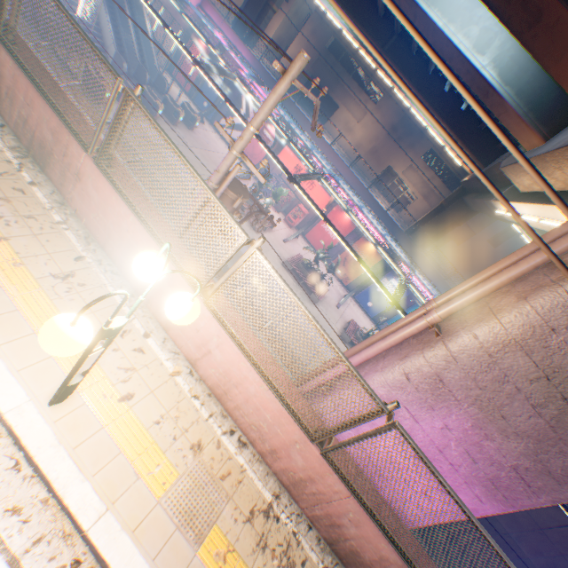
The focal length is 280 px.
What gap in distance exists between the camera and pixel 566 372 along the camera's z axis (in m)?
3.78

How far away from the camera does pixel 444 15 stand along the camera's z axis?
10.4 meters

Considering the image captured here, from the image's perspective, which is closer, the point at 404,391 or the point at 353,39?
the point at 404,391

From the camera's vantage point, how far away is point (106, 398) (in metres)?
3.41

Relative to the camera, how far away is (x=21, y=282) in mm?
3514

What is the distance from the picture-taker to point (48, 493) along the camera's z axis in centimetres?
278

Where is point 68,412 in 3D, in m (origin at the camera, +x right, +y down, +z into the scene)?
(-2.35, 1.40, 3.10)

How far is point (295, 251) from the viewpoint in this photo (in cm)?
2462

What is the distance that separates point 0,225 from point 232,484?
15.1 feet

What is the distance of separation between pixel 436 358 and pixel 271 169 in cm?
2597

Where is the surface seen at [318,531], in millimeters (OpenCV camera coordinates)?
(507, 3665, 4211)

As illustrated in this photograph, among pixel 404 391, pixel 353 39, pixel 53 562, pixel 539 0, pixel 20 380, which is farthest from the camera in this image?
pixel 353 39

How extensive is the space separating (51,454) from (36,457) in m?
0.11

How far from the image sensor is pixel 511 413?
420 centimetres

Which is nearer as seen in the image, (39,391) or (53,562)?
(53,562)

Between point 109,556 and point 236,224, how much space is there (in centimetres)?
350

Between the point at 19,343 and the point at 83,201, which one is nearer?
the point at 19,343

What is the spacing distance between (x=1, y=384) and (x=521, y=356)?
6244 mm

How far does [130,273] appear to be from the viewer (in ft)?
14.5

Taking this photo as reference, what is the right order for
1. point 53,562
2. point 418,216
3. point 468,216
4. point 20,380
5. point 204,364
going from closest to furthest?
point 53,562, point 20,380, point 204,364, point 468,216, point 418,216

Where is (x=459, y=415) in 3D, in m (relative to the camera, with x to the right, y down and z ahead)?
(2.79, 2.10, 4.53)

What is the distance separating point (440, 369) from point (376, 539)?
249cm

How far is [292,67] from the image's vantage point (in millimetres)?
4566
